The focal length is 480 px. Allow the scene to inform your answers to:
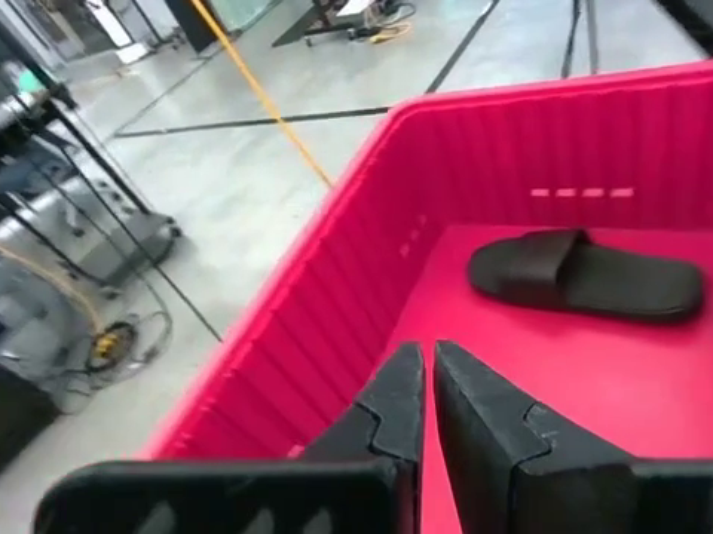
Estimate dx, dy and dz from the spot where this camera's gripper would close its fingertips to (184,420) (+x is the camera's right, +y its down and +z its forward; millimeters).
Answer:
(-151, 102, 276)

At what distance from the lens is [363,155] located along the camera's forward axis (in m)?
0.570

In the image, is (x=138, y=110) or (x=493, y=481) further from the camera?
(x=138, y=110)

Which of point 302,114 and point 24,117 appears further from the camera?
point 302,114

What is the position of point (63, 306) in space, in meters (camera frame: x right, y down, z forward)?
(-1.514, 0.204, 2.541)

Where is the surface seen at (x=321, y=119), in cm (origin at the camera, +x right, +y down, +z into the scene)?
(-23.0, -99.0, 324.8)

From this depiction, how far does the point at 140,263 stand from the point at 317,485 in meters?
2.920

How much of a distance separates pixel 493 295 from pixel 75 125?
8.475 ft

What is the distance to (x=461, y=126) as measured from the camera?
0.592 meters

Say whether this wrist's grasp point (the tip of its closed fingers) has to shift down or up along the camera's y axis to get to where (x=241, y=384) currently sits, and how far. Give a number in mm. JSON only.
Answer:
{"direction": "down", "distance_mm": 82}

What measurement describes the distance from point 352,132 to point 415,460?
3003 mm

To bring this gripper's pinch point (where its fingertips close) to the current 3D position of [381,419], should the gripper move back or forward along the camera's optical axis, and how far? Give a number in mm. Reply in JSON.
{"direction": "back", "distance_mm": 41}

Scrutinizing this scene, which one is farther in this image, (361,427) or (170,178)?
(170,178)

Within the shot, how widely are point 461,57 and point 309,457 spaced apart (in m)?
3.407

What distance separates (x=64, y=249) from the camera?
120.97 inches

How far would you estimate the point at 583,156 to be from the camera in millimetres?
544

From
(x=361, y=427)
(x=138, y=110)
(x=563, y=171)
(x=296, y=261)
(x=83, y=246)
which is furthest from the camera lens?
(x=138, y=110)

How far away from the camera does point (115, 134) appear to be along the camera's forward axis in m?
4.780

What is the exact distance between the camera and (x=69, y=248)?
3113 mm

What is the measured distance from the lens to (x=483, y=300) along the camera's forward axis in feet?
1.965

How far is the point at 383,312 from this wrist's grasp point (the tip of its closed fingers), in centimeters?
49.3

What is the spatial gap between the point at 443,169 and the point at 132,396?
1914mm

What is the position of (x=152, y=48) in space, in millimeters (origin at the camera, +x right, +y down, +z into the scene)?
(-2531, -2723, 6089)

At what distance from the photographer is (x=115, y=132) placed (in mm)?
4791

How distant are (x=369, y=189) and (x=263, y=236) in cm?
203.4

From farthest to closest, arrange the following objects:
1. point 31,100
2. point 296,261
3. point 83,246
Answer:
point 83,246, point 31,100, point 296,261

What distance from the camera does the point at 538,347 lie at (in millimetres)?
525
